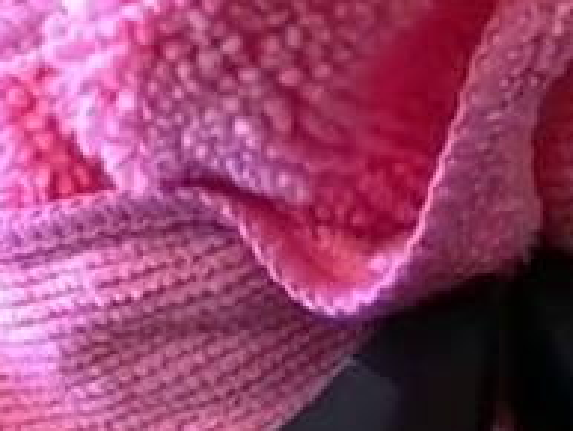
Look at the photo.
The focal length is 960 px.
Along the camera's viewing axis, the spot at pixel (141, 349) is 4 inches out.
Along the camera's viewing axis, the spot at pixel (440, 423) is 3 inches out.
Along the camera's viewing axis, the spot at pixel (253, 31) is 3 inches out.
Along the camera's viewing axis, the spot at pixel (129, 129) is 4 inches out.
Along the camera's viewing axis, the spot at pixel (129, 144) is 4 inches out.
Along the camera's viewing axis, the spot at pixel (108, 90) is 4 inches out.
